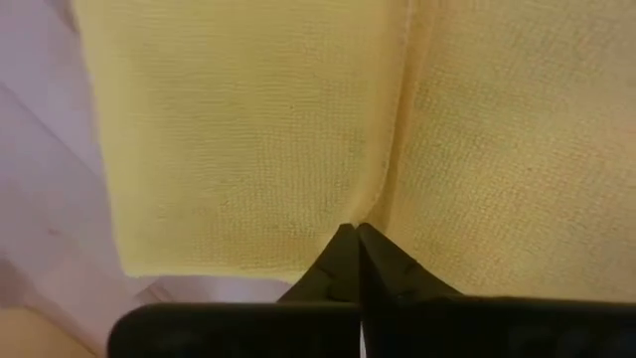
| spatial distance the surface at [421, 338] to the surface at [113, 145] (millimetres) | 136 |
| the surface at [80, 272]–the surface at [538, 33] distance (millimetres) | 226 |
| the surface at [421, 338] depth value (millimetres) | 50 |
| camera depth of the surface at [48, 52] (millimetres) | 125 |
| spatial distance the surface at [34, 252] to the surface at [48, 52] (millimetres) | 110 |
